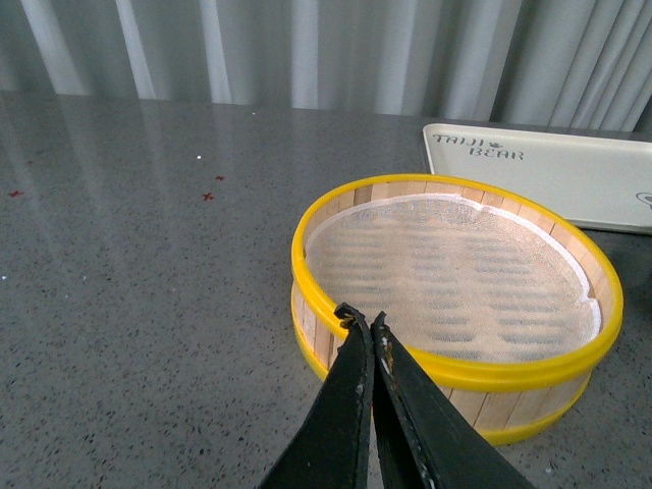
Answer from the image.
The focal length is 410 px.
Prompt: Does the gap between the lens and the spot at 325,16 exceed 1000 millimetres? Yes or no?
Response: no

Prompt: Out of the spot at 512,335 and the spot at 431,64, which is closer in?
Response: The spot at 512,335 is closest.

Prompt: Looking at this photo, what's the depth of the spot at 321,128?
Response: Approximately 646 millimetres.

Prompt: Which lies at the greater depth: the spot at 517,76 or the spot at 584,318?
Response: The spot at 517,76 is further away.

Prompt: Straight-line distance, the spot at 512,335 to the spot at 431,64?
Response: The distance is about 548 millimetres.

